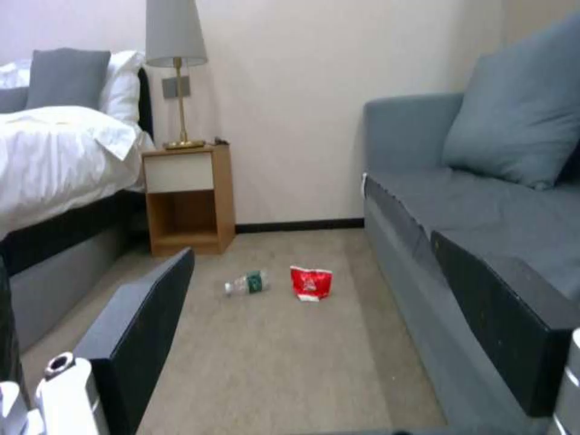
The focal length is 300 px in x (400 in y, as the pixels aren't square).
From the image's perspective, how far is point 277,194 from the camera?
6.142ft

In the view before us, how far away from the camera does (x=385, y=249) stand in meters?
1.058

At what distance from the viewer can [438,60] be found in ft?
5.476

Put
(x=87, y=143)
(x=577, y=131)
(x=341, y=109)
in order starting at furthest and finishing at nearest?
(x=341, y=109) → (x=87, y=143) → (x=577, y=131)

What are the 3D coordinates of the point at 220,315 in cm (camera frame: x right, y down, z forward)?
(-24.7, 27.7, 108.0)

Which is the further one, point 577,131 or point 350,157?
point 350,157

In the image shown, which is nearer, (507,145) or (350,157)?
(507,145)

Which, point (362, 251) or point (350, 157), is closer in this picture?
point (362, 251)

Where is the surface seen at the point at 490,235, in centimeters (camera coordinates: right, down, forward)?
(40.1, 3.2, 58.5)

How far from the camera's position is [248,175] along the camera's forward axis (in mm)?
1867

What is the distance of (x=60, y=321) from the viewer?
1098 mm

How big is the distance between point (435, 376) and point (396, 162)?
1.101 meters

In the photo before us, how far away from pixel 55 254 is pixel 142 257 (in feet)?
1.758

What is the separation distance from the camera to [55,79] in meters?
1.470

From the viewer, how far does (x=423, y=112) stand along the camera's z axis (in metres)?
1.556

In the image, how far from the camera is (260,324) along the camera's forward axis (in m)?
1.016

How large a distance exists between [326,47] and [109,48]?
1.314m

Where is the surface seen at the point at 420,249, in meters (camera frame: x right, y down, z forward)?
(0.300, 0.060, 0.676)

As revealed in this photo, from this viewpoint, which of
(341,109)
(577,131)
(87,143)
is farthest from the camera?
(341,109)

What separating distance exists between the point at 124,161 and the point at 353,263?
113.6 centimetres

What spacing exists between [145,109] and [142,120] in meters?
0.058

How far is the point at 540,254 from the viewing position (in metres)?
0.483

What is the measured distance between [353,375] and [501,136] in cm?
85.0
